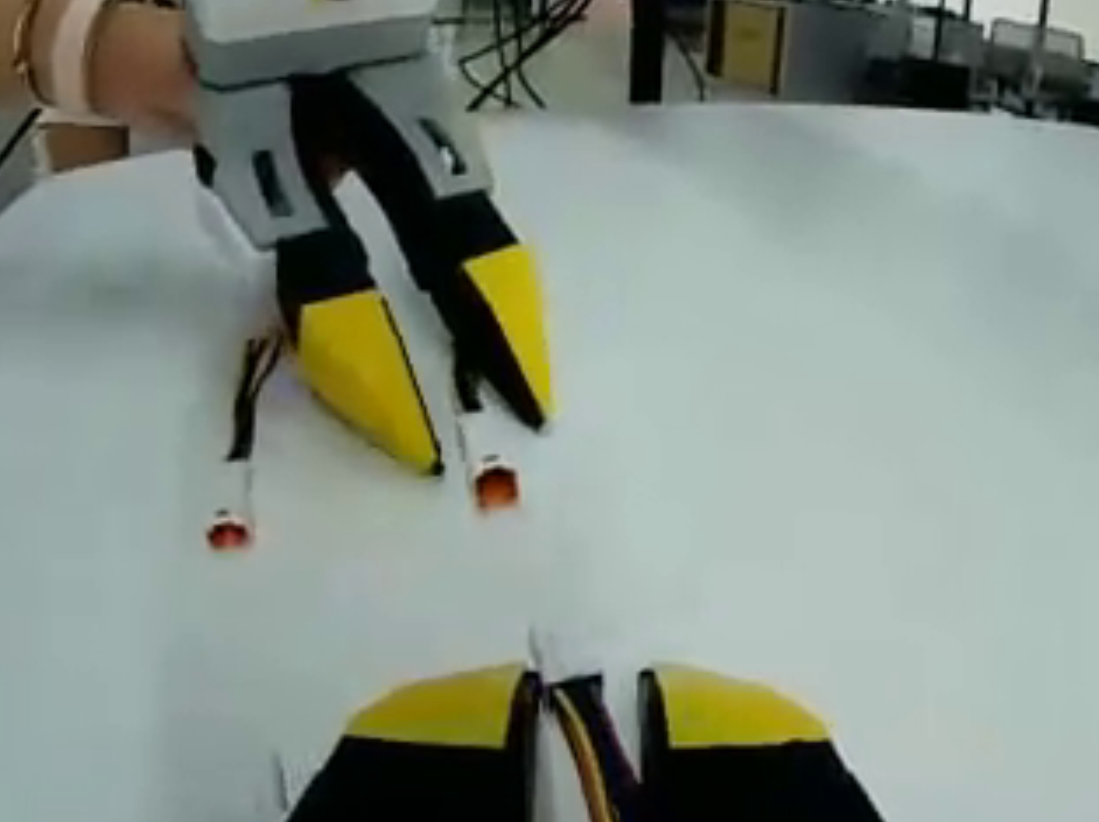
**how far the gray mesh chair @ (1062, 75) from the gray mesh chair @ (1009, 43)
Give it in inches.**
Approx. 22.6 in

